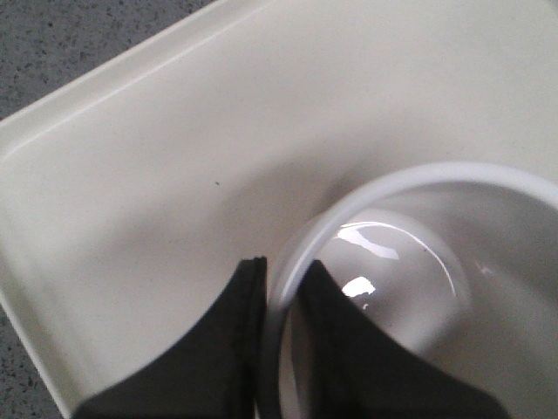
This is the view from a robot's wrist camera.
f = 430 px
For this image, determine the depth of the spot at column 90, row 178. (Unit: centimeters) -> 19.6 centimeters
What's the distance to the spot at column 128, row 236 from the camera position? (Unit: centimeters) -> 19.3 centimeters
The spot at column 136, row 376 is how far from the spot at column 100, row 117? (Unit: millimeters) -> 161 millimeters
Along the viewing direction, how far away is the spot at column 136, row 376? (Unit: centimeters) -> 6.6 centimeters
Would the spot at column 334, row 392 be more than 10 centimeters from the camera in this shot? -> no
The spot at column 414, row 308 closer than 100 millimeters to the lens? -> no
